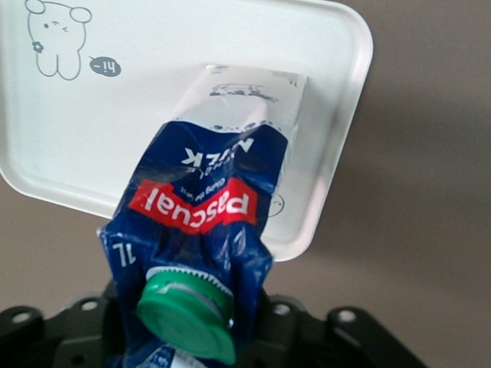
how much left or right till im lined up with the milk located at column 202, row 192
Reply in plain English.
Answer: The sideways correction needed to align the end effector with the milk located at column 202, row 192 is 0.6 centimeters right.
Left or right of the claw is the tray located at column 81, row 136? Reply in plain English.
Answer: With the gripper as reference, the tray located at column 81, row 136 sits to the left.
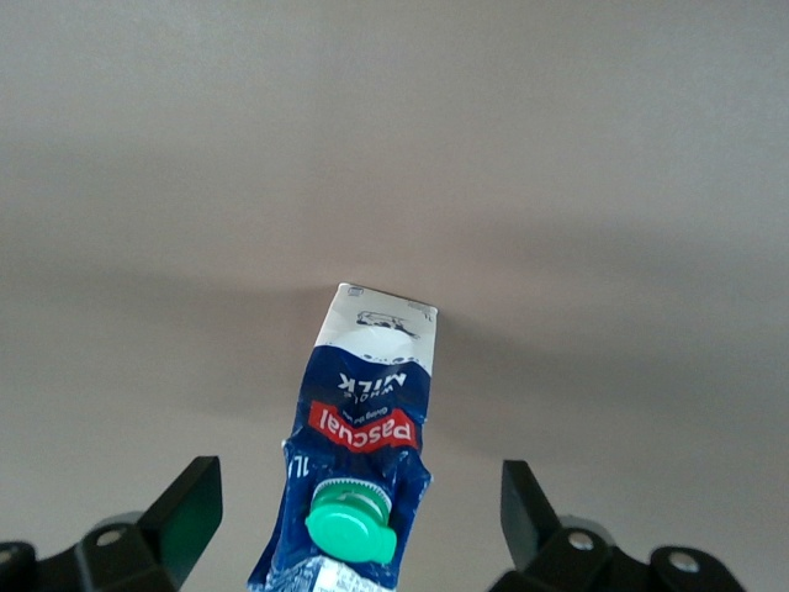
how much left or right till im lined up with the carton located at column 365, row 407
Reply in plain English.
Answer: The sideways correction needed to align the end effector with the carton is 0.3 centimeters left.
